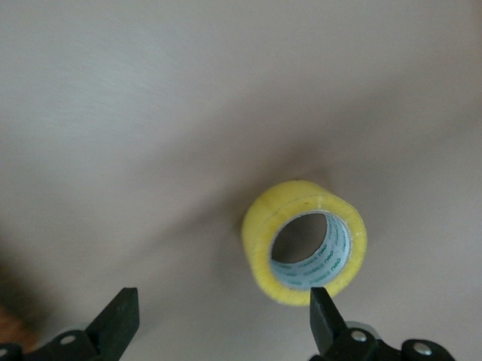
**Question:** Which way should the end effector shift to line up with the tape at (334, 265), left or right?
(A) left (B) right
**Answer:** (B) right

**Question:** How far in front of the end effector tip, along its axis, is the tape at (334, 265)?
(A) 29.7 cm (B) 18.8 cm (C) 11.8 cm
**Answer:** (C) 11.8 cm

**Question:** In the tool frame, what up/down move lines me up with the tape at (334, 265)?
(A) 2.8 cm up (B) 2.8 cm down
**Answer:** (B) 2.8 cm down

